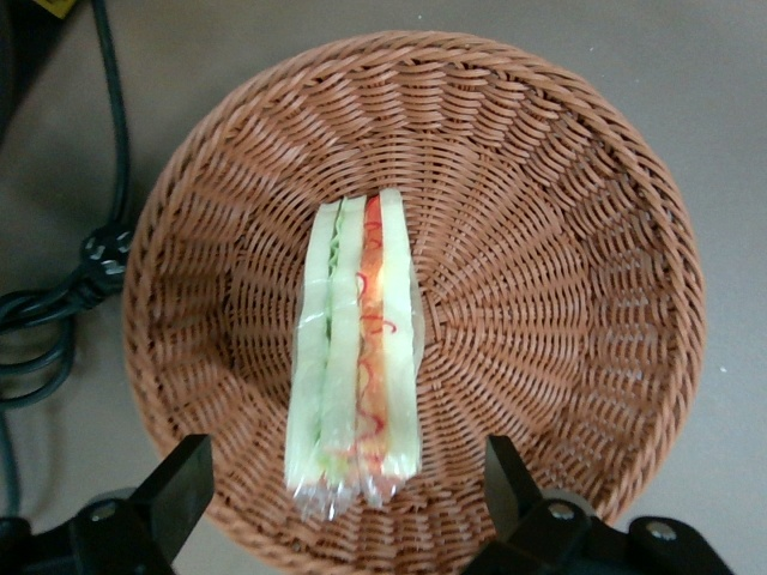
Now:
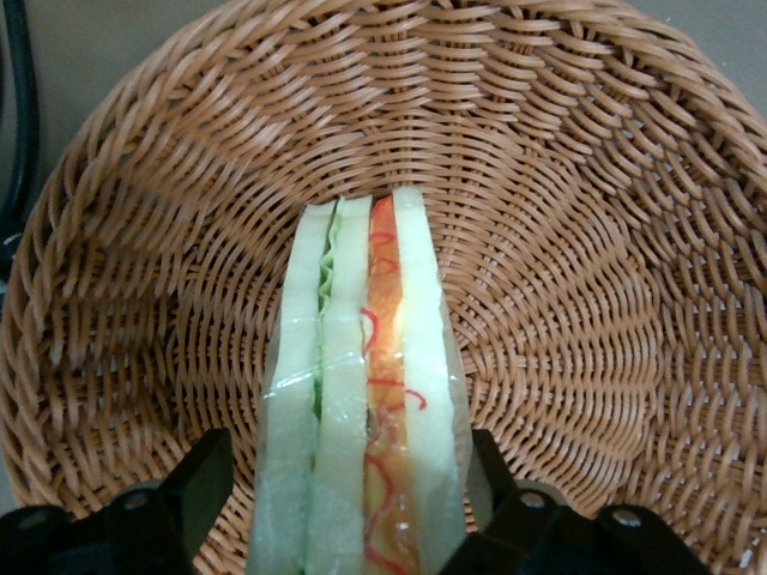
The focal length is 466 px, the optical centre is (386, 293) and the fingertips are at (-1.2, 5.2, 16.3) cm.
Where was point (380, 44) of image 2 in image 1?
[367, 90]
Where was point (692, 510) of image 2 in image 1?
[609, 418]
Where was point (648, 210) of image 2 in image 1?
[573, 197]
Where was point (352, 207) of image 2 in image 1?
[352, 204]
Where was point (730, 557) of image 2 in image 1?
[630, 447]
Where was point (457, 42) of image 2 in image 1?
[421, 85]
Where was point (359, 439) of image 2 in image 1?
[354, 349]
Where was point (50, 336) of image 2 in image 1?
[154, 299]
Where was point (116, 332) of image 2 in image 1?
[192, 298]
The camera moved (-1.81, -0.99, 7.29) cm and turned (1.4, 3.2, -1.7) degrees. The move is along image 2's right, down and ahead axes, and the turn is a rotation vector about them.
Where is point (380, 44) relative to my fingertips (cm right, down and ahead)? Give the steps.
In image 1: (367, 90)
Lens distortion: small
Without the rotation = (367, 90) rotated by (-1.4, -3.2, 1.7) degrees = (347, 102)
Shift in y = 102 - 44 = 58 px
Pixels from centre = 102 - 293 = -191 px
Depth = (focal length × move down - pixels from centre × move ahead) / shift = (466 × (-0.99) - (-191) × 7.29) / 58 = (-461.34 - (-1392.39)) / 58 = 931.05 / 58 = 16.1 cm
Right of the camera = (x - centre x) × depth / focal length = (380 - 386) × 16.1 / 466 = -0.2 cm
Down from the camera = (y - centre y) × depth / focal length = (44 - 293) × 16.1 / 466 = -8.6 cm
From the fingertips = (right, down, depth) - fingertips = (-0.2, -8.6, 16.1) - (-1.2, 5.2, 16.3) = (1.0, -13.8, -0.2) cm
If I closed now, would that point be between the fingertips? no
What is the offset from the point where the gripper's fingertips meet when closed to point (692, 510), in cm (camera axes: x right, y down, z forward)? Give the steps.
In image 1: (609, 418)
Lens distortion: small
Without the rotation = (609, 418) rotated by (-1.4, -3.2, 1.7) degrees = (575, 433)
Shift in x = 575 - 692 = -117 px
Pixels from centre = 575 - 386 = 189 px
Depth = (focal length × move right - pixels from centre × move ahead) / shift = (466 × (-1.81) - 189 × 7.29) / (-117) = (-843.46 - 1377.81) / (-117) = -2221.27 / (-117) = 19.0 cm
Right of the camera = (x - centre x) × depth / focal length = (692 - 386) × 19.0 / 466 = 12.5 cm
Down from the camera = (y - centre y) × depth / focal length = (510 - 293) × 19.0 / 466 = 8.8 cm
From the fingertips = (right, down, depth) - fingertips = (12.5, 8.8, 19.0) - (-1.2, 5.2, 16.3) = (13.7, 3.6, 2.7) cm
If I closed now, would that point be between the fingertips? no
